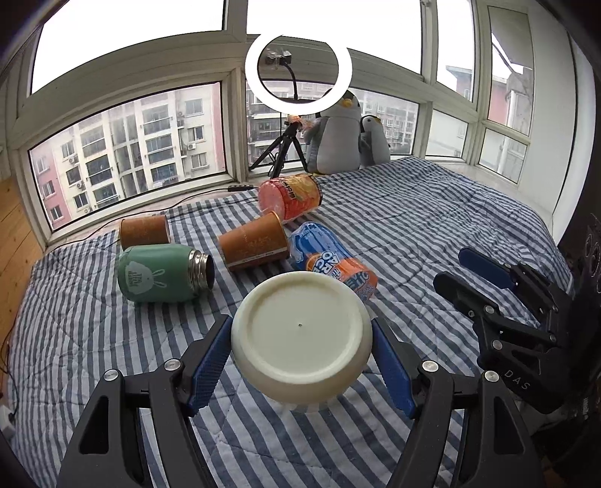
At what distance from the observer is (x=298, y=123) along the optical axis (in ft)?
1.789

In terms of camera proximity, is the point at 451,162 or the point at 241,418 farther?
the point at 451,162

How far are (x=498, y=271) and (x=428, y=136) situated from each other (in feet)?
3.597

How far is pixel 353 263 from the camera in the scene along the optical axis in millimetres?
242

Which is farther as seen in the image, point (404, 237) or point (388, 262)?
point (404, 237)

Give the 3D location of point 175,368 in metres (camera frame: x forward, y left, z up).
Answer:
(0.070, 0.048, -0.042)

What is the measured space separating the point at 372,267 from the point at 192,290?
0.253 meters

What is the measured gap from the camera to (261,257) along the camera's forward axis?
30.2 cm

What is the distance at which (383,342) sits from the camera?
97 mm

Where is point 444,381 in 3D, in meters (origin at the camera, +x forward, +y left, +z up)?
(0.063, -0.051, -0.045)

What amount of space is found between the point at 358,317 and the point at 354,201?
438 millimetres

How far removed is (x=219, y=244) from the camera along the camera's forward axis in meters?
0.290

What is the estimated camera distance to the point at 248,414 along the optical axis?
168 millimetres

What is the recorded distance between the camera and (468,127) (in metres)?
1.131

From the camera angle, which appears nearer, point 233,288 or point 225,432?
point 225,432

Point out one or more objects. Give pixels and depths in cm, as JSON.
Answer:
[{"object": "green flask", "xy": [162, 274], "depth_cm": 23.0}, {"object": "orange snack tub", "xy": [291, 197], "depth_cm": 37.8}, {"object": "tripod", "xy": [285, 145], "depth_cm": 55.9}, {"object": "cream white plastic cup", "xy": [301, 338], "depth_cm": 10.5}, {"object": "striped bedspread", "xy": [432, 210], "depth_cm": 49.8}]

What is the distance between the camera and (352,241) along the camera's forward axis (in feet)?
1.271

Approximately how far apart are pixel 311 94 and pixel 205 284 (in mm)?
632
